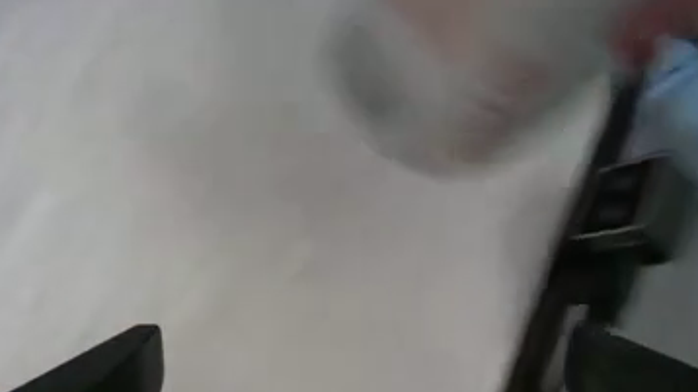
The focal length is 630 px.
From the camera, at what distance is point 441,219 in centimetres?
30.7

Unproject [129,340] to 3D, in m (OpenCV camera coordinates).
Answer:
(-0.034, 0.022, 0.095)

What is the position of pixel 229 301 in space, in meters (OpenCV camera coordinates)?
(-0.050, 0.043, 0.255)

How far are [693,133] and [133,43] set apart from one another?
5.842 feet

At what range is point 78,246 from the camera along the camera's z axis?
23.7 centimetres

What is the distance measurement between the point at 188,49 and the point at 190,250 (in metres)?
0.089

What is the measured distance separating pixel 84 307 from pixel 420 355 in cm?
14.6

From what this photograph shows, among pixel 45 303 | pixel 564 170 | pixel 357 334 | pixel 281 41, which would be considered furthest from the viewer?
pixel 564 170

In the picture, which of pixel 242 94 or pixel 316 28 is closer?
pixel 242 94

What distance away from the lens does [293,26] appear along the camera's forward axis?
0.301 metres

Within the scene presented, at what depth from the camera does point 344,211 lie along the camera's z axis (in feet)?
0.940

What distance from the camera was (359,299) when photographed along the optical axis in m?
0.279

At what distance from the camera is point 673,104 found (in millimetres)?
1737

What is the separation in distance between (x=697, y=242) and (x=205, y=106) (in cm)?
166.7

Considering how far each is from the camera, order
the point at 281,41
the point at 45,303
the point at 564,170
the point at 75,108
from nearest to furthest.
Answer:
the point at 45,303 < the point at 75,108 < the point at 281,41 < the point at 564,170

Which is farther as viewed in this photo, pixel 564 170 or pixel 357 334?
pixel 564 170

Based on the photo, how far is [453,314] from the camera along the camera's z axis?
0.971 ft

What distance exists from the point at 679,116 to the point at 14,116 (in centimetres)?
180.6

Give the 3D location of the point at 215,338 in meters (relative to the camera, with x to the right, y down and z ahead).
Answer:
(-0.054, 0.057, 0.249)

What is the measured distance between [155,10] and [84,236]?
10.4 cm

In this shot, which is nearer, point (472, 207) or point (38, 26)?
point (38, 26)

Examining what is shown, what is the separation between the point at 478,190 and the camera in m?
0.320

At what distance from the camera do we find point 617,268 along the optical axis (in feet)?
1.005
